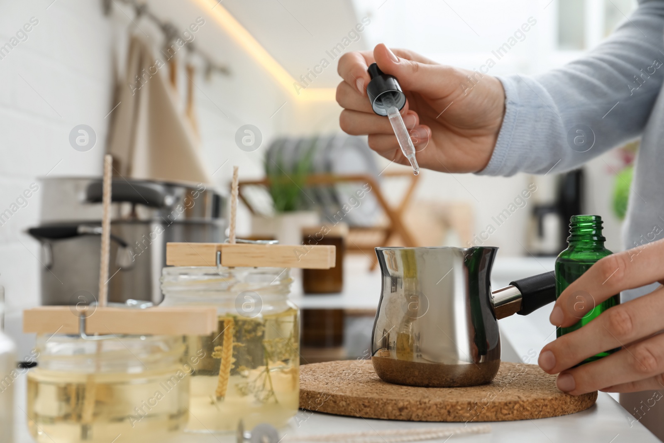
measured depth of the green glass bottle at 581,263 - 61.4 centimeters.
distance camera to the glass candle jar at 240,346 - 50.8 centimeters.
the cork trivet at 435,402 distance from viewpoint - 54.4 centimeters.
which farther the surface at 657,15 vs the wooden wick holder at 120,320 - The surface at 657,15.
the surface at 423,293 distance from viewpoint - 58.8 centimeters.
viewer distance to the surface at 245,292 - 51.3 centimeters.
the surface at 461,305 camera distance - 58.8 centimeters.
